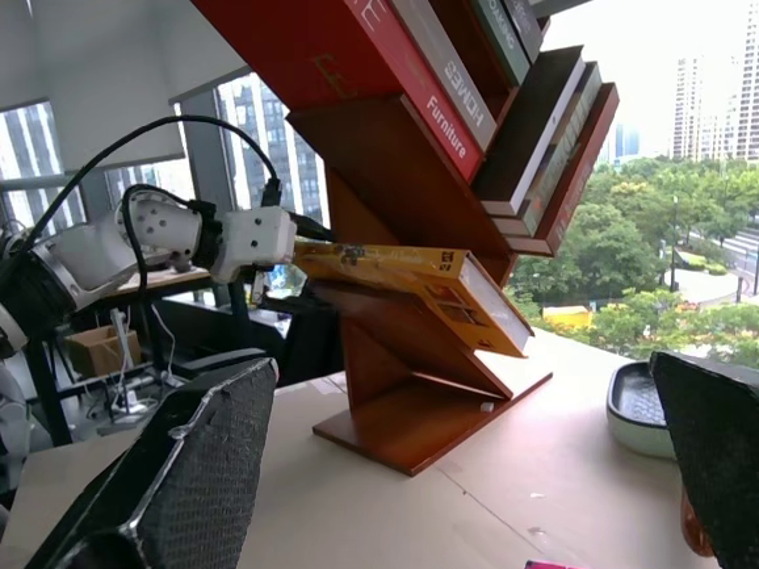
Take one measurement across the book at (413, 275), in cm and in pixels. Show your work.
Physical size ≈ 18.6 cm
Opposite edges: (343, 244), (529, 327)
Apparent size = √((529 − 343)² + (327 − 244)²) = 204 px
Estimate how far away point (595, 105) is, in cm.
53.0
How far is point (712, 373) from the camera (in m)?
0.079
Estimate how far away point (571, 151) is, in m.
0.520
